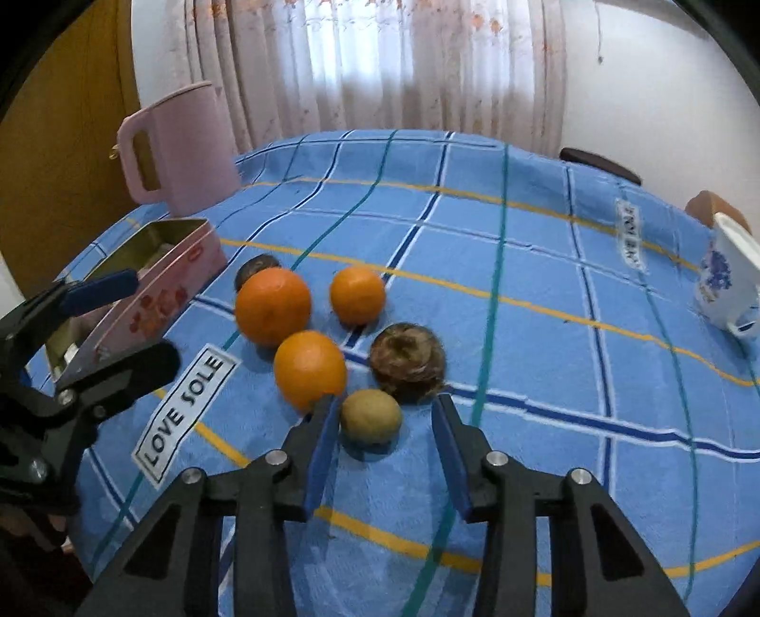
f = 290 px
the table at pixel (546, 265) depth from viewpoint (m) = 0.209
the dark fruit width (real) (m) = 0.037
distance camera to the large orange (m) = 0.144
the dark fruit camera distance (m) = 0.134
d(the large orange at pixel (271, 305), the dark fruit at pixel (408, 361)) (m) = 0.075
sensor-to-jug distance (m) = 0.297
